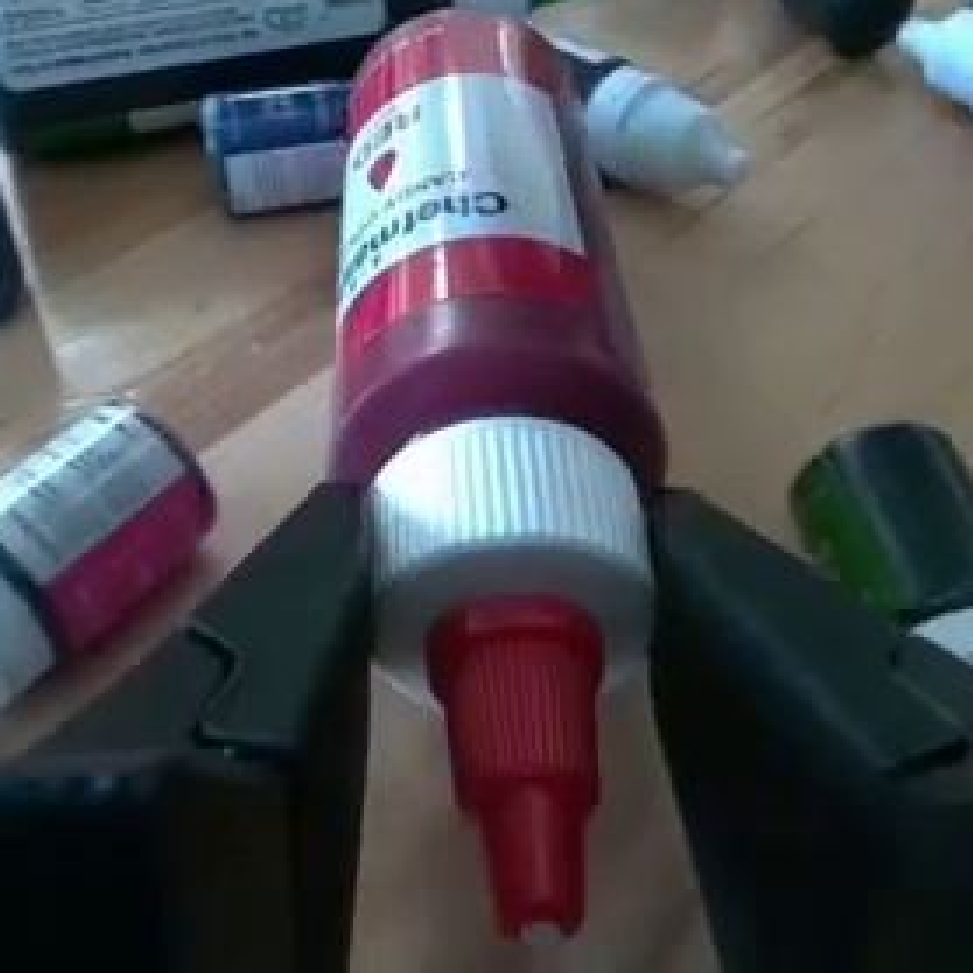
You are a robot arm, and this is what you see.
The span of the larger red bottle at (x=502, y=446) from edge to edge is 3.2 centimetres.
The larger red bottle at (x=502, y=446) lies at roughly 10.1 centimetres from the camera.
